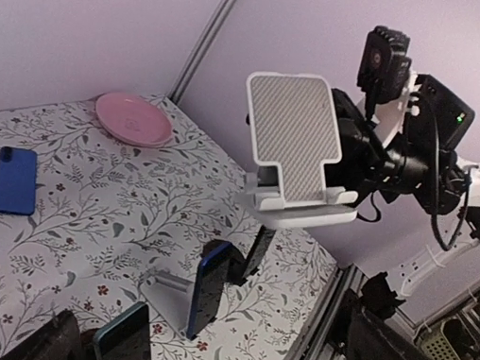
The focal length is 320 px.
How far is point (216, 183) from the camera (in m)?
0.768
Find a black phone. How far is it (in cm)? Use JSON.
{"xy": [123, 343], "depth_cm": 27.8}
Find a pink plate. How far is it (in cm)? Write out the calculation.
Location: (131, 119)
Opposite edges: (96, 101), (169, 138)
Apparent size = sqrt((169 - 96)^2 + (138 - 101)^2) = 82 px
Actual size ≈ 19.6 cm
Distance from the camera = focal length * actual size / apparent size = 320 * 19.6 / 82 = 76.5 cm
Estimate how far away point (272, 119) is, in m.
0.215
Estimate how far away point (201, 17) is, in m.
0.827
